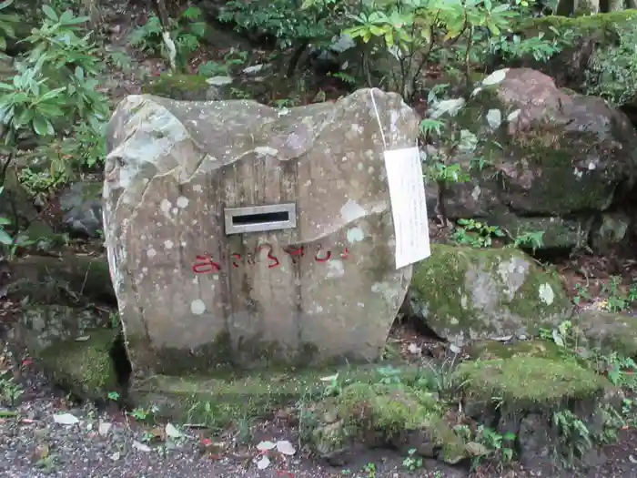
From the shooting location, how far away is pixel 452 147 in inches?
237

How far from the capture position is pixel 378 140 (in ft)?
12.2

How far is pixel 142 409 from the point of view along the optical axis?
12.1ft

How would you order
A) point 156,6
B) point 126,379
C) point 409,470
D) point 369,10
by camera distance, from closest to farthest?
point 409,470, point 126,379, point 369,10, point 156,6

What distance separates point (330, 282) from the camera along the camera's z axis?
3783 millimetres

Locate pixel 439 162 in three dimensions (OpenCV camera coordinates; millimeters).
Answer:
(1120, -710, 5965)

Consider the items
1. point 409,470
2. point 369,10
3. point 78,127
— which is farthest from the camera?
point 369,10

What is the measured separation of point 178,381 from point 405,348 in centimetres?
161

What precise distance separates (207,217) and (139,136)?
1.84ft

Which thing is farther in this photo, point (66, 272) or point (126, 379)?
point (66, 272)

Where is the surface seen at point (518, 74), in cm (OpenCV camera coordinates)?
(190, -156, 610)

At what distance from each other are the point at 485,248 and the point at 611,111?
1770mm

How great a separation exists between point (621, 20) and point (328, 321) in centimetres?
483

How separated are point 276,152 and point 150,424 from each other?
1707 mm

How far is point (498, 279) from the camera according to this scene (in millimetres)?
4824

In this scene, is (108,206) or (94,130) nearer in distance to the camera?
(108,206)

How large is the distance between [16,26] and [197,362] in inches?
124

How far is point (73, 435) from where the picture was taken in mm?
3486

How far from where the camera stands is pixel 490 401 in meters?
3.49

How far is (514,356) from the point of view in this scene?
398 centimetres

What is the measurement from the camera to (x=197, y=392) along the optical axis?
3.71m

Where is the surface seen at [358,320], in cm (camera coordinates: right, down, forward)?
(24, 49, 387)

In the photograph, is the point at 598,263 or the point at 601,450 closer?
the point at 601,450
